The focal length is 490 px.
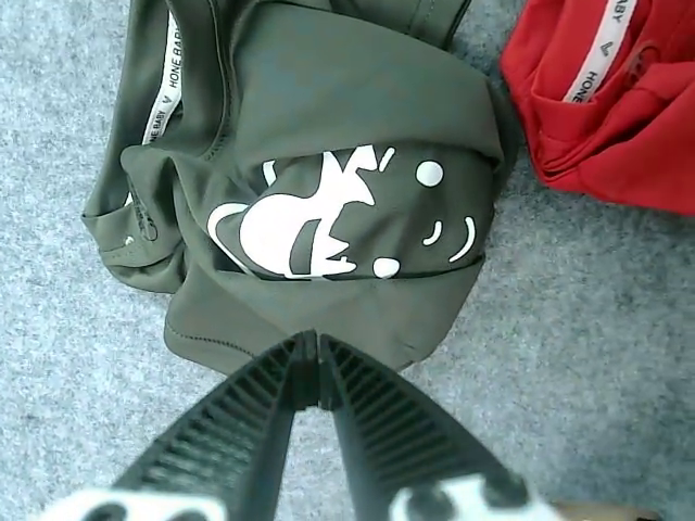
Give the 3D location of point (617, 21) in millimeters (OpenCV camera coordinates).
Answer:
(101, -89, 182)

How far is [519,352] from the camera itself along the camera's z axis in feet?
0.77

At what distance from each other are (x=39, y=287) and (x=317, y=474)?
0.18m

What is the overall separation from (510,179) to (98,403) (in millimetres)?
248

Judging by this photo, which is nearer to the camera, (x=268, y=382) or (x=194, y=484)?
(x=194, y=484)

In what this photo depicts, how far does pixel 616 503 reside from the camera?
23.8 centimetres

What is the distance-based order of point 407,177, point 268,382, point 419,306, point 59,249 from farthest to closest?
point 59,249 → point 419,306 → point 407,177 → point 268,382

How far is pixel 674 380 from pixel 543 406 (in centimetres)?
6.0

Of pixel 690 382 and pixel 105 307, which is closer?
pixel 690 382

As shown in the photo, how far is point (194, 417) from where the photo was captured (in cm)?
9.7

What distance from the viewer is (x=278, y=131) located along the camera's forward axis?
0.650 ft

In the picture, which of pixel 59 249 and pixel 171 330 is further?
pixel 59 249

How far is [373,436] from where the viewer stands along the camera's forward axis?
0.303 feet

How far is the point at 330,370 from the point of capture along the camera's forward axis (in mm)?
115

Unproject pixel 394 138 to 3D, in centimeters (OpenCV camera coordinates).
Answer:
(1.8, -4.5, 18.1)

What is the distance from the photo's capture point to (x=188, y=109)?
0.734 feet

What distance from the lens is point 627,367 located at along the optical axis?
229 millimetres

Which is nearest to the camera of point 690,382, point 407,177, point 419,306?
point 407,177

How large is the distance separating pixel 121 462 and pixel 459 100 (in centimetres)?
26.2

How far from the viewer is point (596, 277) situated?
8.83 inches

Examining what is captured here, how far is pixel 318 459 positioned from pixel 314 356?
15.9 centimetres

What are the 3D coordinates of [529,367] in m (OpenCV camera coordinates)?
(0.088, 0.051, 0.234)

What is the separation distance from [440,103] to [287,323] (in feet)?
0.35
